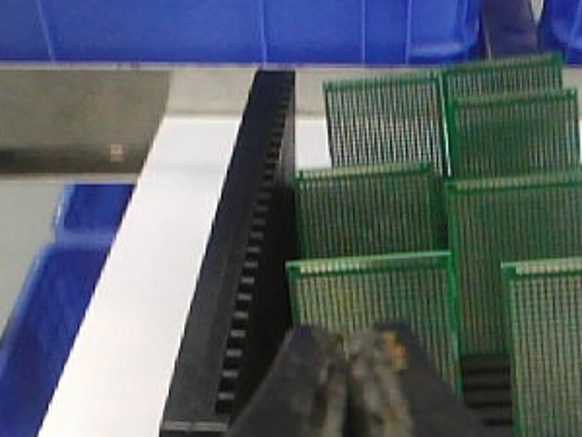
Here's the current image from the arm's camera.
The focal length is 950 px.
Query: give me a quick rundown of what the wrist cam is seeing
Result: Several green perforated boards stand upright in rows next to a long black slotted piece on a white surface. Blue plastic bins sit along the top and at the lower left. Dark gripper fingers poke in at the bottom, a bit blurry.
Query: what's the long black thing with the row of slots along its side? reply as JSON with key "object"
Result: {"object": "slotted rack wall for holding circuit boards"}
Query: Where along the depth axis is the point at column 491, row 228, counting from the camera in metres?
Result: 0.384 meters
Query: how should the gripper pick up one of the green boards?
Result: Pinch it lightly by the top edge and lift straight up so it doesn't bend or knock its neighbours.
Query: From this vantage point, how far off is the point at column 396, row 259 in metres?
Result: 0.344 meters
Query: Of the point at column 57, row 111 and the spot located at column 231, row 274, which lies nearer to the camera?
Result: The spot located at column 231, row 274
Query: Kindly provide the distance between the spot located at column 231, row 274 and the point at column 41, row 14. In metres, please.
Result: 0.330 meters
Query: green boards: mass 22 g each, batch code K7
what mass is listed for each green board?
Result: 22 g each
